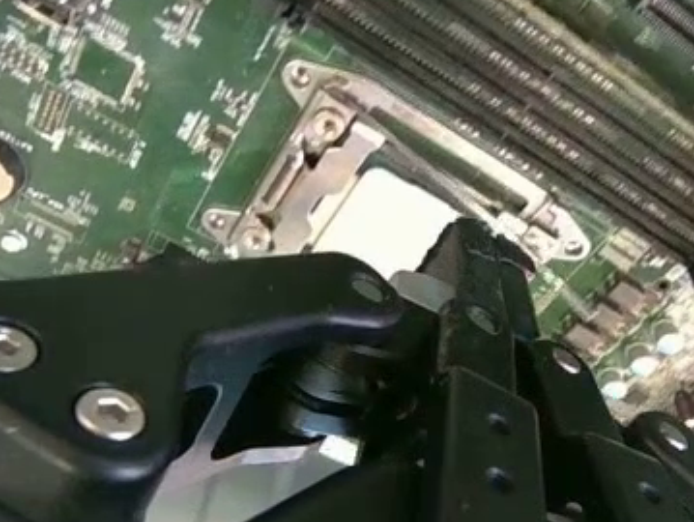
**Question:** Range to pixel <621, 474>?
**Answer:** 3.5 inches

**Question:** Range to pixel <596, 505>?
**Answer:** 3.4 inches

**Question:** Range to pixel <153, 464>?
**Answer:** 2.8 inches

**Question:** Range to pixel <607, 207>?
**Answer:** 8.5 inches

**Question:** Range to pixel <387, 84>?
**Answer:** 8.2 inches

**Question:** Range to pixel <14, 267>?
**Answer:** 10.5 inches

